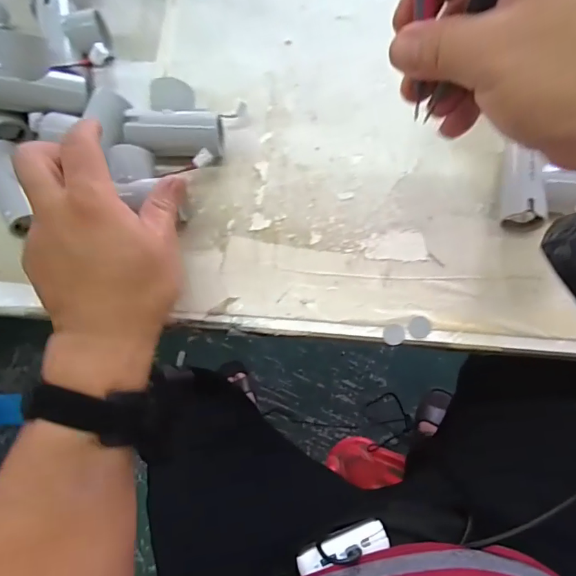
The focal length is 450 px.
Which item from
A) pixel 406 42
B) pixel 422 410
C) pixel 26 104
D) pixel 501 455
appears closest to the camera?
pixel 406 42

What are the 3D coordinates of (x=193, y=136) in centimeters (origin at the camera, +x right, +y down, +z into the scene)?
(-7.2, -11.7, 39.0)

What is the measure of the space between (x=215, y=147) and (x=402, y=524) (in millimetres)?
354

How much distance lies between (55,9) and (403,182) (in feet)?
1.10

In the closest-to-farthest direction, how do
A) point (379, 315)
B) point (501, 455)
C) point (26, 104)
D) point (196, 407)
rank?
point (379, 315), point (26, 104), point (501, 455), point (196, 407)

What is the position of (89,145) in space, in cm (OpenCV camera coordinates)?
(-12.2, -8.7, 31.4)

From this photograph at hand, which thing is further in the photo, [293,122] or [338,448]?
[338,448]

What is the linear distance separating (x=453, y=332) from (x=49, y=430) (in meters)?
0.28

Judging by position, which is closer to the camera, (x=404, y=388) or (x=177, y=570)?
(x=177, y=570)

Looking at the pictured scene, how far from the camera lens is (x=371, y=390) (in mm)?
1041

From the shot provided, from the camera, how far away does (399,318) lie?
34.7 centimetres

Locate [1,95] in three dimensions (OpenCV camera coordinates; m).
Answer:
(-0.217, -0.144, 0.398)

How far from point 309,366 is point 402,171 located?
77.0 centimetres

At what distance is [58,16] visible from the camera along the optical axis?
1.465 ft

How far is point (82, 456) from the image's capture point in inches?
10.53

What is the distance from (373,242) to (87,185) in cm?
20.6

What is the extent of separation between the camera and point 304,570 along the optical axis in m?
0.30

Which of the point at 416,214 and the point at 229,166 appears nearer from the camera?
the point at 416,214

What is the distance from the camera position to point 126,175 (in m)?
0.39

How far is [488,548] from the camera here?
0.29 m

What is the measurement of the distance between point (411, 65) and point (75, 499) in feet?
0.98

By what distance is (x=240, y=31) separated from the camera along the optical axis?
450mm

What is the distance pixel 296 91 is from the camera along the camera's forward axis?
424mm
